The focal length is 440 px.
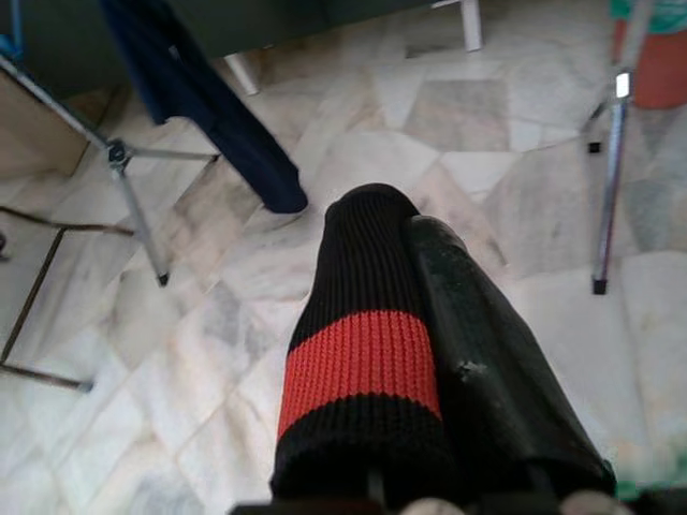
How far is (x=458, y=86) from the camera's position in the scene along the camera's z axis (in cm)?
118.2

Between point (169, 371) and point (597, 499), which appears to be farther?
point (169, 371)

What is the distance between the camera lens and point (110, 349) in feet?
3.823

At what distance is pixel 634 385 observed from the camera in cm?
73.9

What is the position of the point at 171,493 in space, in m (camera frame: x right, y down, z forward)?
(-0.371, 0.514, 0.921)

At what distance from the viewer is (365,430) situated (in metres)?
0.066

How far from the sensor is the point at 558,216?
0.913m

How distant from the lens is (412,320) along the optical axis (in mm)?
72

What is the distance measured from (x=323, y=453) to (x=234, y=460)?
96.1 cm

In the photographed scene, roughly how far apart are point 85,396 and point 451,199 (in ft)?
3.458

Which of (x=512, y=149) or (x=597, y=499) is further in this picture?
(x=512, y=149)

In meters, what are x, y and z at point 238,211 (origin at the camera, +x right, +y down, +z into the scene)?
(-0.302, -0.115, 1.235)

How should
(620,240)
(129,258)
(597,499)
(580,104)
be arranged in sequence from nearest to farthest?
(597,499), (620,240), (580,104), (129,258)

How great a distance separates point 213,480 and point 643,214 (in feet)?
3.382

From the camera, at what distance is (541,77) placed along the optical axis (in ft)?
3.597

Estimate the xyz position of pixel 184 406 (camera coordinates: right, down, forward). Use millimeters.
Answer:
(-374, 358, 1007)

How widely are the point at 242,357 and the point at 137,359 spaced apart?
1.028 feet

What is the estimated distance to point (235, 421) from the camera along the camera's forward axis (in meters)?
0.947

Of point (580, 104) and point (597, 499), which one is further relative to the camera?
point (580, 104)

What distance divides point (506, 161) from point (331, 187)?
44.2cm

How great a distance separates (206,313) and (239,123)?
50.7cm

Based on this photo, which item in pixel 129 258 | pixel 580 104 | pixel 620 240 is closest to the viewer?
pixel 620 240

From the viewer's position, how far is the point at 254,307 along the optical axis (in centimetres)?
106.5
